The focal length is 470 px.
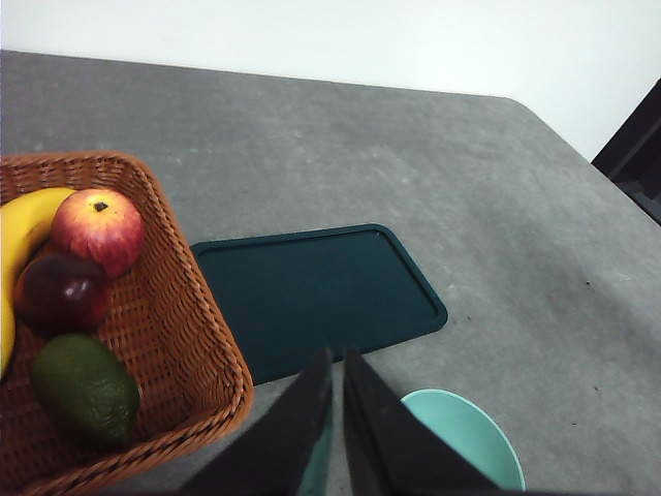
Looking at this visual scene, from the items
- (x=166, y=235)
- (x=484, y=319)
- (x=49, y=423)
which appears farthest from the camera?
(x=484, y=319)

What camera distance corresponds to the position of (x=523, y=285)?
634 millimetres

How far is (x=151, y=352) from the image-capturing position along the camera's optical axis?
38.0 centimetres

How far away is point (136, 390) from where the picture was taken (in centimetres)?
32.0

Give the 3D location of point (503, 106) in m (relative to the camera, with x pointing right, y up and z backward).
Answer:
(0.377, 0.323, -1.075)

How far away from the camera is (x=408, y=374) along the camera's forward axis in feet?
1.531

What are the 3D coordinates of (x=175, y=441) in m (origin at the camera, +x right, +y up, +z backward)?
(-0.101, -0.120, -0.292)

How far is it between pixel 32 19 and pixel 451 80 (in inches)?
29.03

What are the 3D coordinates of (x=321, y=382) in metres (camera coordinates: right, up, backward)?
(-0.004, -0.029, -0.101)

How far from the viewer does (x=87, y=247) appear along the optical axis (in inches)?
14.24

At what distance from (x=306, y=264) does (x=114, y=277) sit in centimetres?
19.6

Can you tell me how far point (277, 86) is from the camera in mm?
778

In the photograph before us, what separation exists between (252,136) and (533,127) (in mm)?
692

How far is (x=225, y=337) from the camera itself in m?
0.351

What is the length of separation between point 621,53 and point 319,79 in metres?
0.748

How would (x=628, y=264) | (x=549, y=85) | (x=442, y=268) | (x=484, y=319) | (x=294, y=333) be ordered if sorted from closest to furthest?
(x=294, y=333), (x=484, y=319), (x=442, y=268), (x=628, y=264), (x=549, y=85)

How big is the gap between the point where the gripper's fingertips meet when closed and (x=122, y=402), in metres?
0.239

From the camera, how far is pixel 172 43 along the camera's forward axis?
68.1 centimetres

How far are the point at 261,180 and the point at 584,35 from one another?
2.748 ft

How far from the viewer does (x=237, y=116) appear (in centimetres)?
67.6

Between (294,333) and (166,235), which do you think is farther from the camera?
(294,333)

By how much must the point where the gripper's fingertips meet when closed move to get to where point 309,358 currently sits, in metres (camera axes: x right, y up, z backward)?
(-0.028, -0.072, -0.311)

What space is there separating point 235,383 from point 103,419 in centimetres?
8.4

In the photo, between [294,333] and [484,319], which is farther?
[484,319]

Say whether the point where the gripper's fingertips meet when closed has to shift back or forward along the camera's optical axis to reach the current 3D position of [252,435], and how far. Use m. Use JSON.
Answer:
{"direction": "back", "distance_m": 0.042}

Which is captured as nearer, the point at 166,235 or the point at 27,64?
the point at 166,235

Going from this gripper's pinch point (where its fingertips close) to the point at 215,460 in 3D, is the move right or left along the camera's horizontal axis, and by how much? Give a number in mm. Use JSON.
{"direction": "left", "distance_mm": 20}
